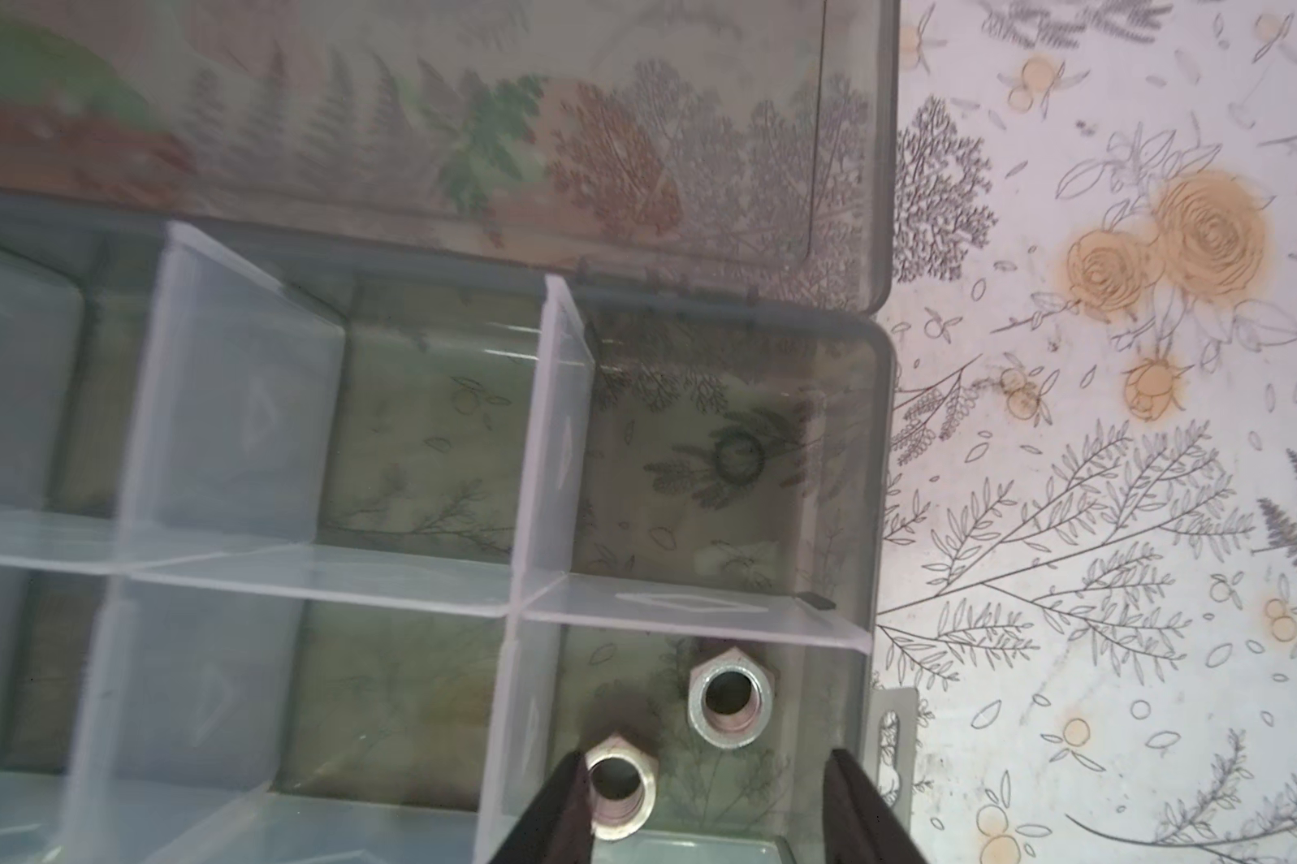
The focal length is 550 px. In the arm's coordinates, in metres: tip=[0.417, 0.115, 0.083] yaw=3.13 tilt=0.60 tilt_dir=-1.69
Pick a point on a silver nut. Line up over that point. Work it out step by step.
Silver nut: pixel (729, 681)
Where the gripper would land: (696, 705)
Offset right in the picture: about 0.011 m
Offset up in the picture: about 0.003 m
Picture right, in the arm's axes = (cos(yaw), sin(yaw)) = (cos(3.13), sin(3.13)) = (-1.000, 0.012)
Picture up, in the arm's axes = (-sin(yaw), cos(yaw)) = (-0.012, -1.000)
Move = offset right * picture right + offset up * picture up = 0.011 * (-1.000, 0.012) + 0.003 * (-0.012, -1.000) = (-0.011, -0.003) m
New position = tip + move = (0.417, 0.115) + (-0.011, -0.003) = (0.406, 0.112) m
Length of the move = sqrt((-0.011)^2 + (-0.003)^2) = 0.011 m
Lined up before moving (within 0.02 m)? 0.011 < 0.02, so yes
